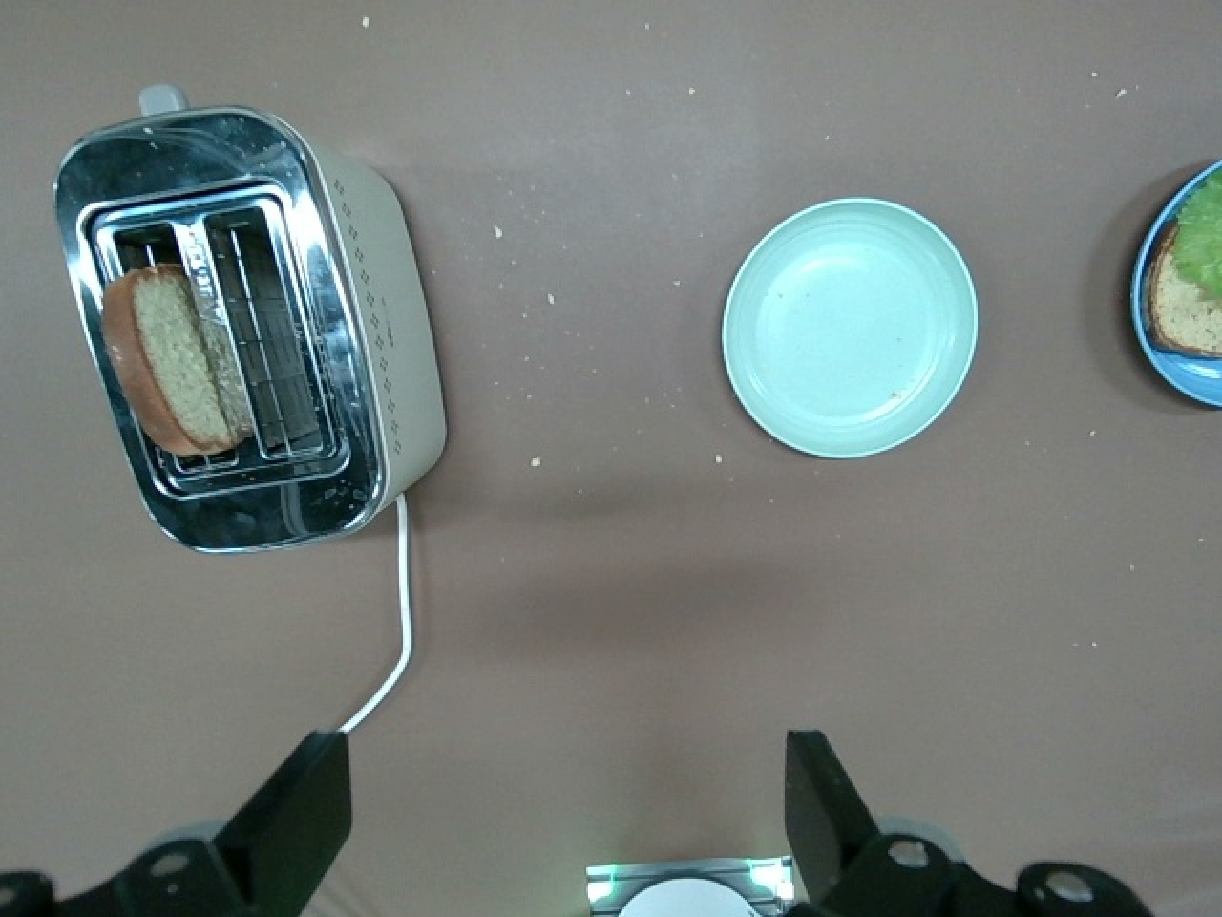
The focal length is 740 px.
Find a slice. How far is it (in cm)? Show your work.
Location: (172, 358)
Edges: (143, 269), (204, 454)
Size in the image = √((204 - 143)² + (454 - 269)²) = 195 px
Physical size ≈ 10.2 cm
Depth = focal length · physical size / size in the image = 740 · 10.2 / 195 = 38.7 cm
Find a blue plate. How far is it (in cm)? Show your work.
Location: (850, 306)
Edges: (757, 421), (942, 236)
Size in the image = √((942 - 757)² + (421 - 236)²) = 262 px
Physical size ≈ 19.7 cm
Depth = focal length · physical size / size in the image = 740 · 19.7 / 262 = 55.6 cm
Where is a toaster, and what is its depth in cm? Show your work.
Location: (287, 234)
Edges: (202, 108), (311, 541)
Size in the image = √((311 - 202)² + (541 - 108)²) = 447 px
Physical size ≈ 24.5 cm
Depth = focal length · physical size / size in the image = 740 · 24.5 / 447 = 40.6 cm
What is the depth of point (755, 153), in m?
0.565
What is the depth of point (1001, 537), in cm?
62.9
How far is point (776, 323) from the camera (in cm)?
58.5
